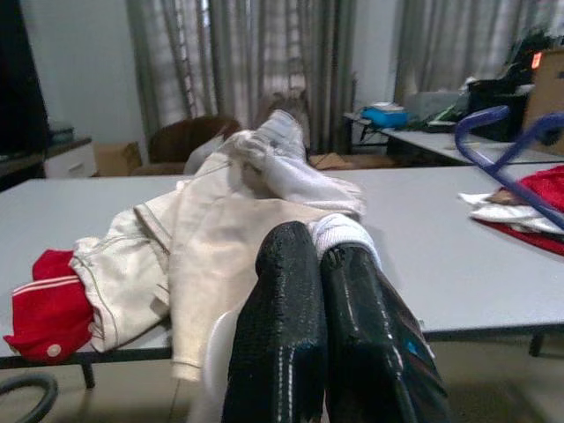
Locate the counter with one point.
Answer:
(458, 265)

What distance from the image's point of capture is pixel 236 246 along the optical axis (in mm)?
389

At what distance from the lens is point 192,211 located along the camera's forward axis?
0.46 meters

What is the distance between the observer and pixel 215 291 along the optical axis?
0.36 m

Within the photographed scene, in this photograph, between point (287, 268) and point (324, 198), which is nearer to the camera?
point (287, 268)

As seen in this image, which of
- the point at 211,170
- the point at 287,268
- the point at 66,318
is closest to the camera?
the point at 287,268

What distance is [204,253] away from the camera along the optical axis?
0.40 m

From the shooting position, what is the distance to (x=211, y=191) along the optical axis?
49.5cm

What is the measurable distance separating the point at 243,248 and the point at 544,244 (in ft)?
1.55

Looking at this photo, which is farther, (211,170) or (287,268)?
(211,170)

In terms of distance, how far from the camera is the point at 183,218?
0.45 metres

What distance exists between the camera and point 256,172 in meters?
0.44

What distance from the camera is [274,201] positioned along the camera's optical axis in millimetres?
409

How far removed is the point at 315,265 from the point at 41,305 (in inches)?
15.85

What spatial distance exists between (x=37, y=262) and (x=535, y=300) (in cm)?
62.6

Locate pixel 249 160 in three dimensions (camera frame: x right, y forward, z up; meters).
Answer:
(-0.047, 0.440, 0.061)

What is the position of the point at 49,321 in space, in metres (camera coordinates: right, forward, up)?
(-0.241, 0.362, -0.111)

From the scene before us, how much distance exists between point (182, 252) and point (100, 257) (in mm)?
118
